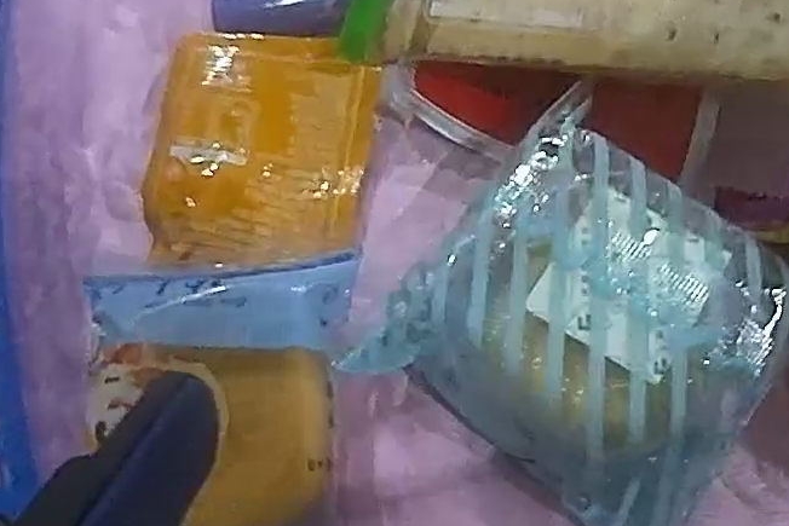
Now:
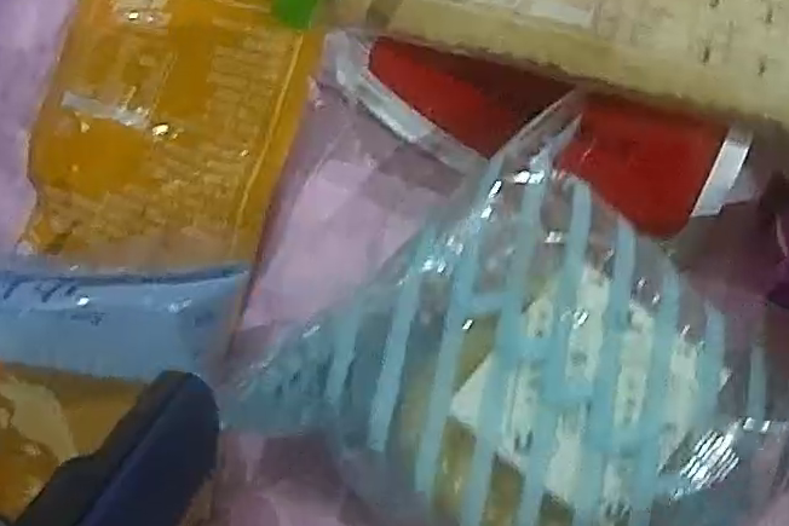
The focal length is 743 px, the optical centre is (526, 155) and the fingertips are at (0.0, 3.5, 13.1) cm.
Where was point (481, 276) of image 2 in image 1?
[534, 210]
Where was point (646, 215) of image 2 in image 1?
[651, 153]
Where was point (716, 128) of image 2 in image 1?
[694, 90]
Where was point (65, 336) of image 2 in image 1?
[215, 319]
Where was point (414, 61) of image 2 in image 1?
[450, 78]
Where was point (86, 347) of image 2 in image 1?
[234, 326]
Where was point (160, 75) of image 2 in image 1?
[249, 122]
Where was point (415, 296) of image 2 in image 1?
[490, 232]
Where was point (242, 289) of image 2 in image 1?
[352, 270]
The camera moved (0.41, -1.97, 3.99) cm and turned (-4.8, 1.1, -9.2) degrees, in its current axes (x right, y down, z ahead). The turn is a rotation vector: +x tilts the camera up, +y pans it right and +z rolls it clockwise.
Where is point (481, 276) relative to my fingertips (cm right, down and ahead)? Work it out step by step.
Same point in image 1: (534, 210)
Lens distortion: small
Corrected for the turn = (534, 210) rotated by (4.8, -1.1, 9.2) degrees = (516, 147)
Shift in y = 147 - 276 = -129 px
Pixels from centre = 147 - 155 = -8 px
Depth = (focal length * move down - pixels from centre * move ahead) / shift = (743 * (-1.97) - (-8) * 3.99) / (-129) = (-1463.71 - (-31.92)) / (-129) = -1431.79 / (-129) = 11.1 cm
Right of the camera = (x - centre x) * depth / focal length = (481 - 526) * 11.1 / 743 = -0.7 cm
Down from the camera = (y - centre y) * depth / focal length = (276 - 155) * 11.1 / 743 = 1.8 cm
Offset = (right, down, depth) - fingertips = (-0.7, 1.8, 11.1) - (0.0, 3.5, 13.1) = (-0.7, -1.7, -2.0) cm
Between the fingers? no
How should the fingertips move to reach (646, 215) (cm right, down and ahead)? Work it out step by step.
Same point in image 1: (651, 153)
Lens distortion: small
Corrected for the turn = (651, 153) rotated by (4.8, -1.1, 9.2) degrees = (640, 110)
Shift in y = 110 - 215 = -105 px
Pixels from centre = 110 - 155 = -45 px
Depth = (focal length * move down - pixels from centre * move ahead) / shift = (743 * (-1.97) - (-45) * 3.99) / (-105) = (-1463.71 - (-179.55)) / (-105) = -1284.16 / (-105) = 12.2 cm
Right of the camera = (x - centre x) * depth / focal length = (646 - 526) * 12.2 / 743 = 2.0 cm
Down from the camera = (y - centre y) * depth / focal length = (215 - 155) * 12.2 / 743 = 1.0 cm
Offset = (right, down, depth) - fingertips = (2.0, 1.0, 12.2) - (0.0, 3.5, 13.1) = (2.0, -2.5, -0.9) cm
Between the fingers? no
